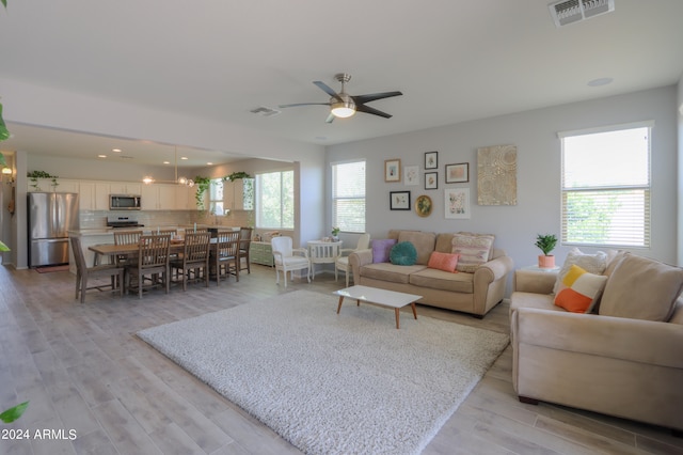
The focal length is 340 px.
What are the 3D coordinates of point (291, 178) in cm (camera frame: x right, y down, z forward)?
(-115, -113, 782)

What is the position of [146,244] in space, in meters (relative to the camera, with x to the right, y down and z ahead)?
(-2.88, 0.24, 4.99)

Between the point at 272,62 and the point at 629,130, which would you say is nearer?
the point at 272,62

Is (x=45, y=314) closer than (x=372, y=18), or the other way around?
(x=372, y=18)

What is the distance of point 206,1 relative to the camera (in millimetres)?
2219

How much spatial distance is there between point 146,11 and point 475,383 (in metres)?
3.58

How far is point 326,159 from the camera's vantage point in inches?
275

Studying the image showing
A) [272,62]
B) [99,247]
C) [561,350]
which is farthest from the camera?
[99,247]

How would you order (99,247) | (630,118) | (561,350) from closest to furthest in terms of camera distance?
(561,350)
(630,118)
(99,247)

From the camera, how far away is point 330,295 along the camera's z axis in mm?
5164

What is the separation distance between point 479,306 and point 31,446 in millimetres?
3983

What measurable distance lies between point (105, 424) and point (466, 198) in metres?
4.82

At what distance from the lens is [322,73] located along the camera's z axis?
3293 millimetres

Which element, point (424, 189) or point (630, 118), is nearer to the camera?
point (630, 118)

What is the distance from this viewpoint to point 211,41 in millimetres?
2703

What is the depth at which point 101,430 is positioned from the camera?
6.77ft

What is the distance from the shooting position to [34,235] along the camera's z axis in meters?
7.32

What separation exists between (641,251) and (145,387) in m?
5.17

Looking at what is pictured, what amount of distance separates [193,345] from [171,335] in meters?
0.41

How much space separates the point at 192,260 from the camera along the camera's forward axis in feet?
18.3

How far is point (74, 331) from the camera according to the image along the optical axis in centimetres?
363

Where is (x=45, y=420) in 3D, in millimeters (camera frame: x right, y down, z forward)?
(-1900, 1236, 2164)

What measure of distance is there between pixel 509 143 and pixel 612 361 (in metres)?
3.38
